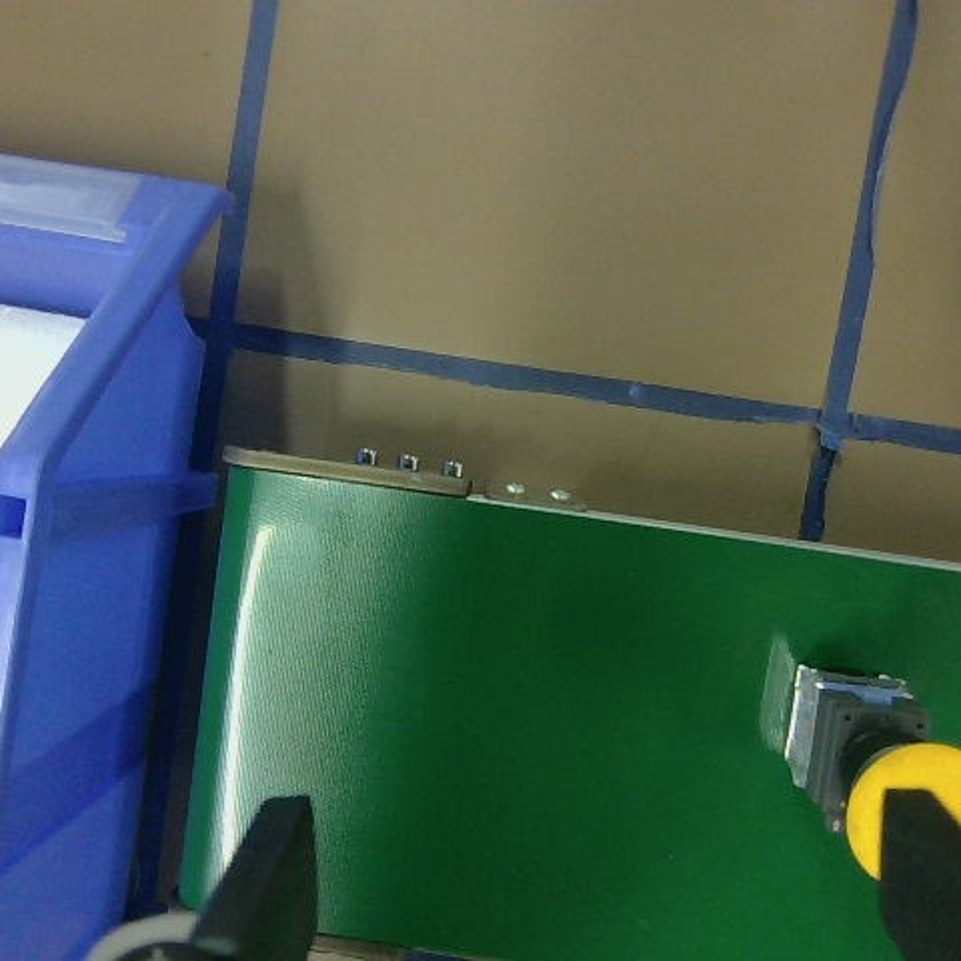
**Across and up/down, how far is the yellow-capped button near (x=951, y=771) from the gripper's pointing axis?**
9.9 centimetres to the right, 2.5 centimetres down.

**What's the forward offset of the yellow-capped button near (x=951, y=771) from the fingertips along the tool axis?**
7.7 centimetres.

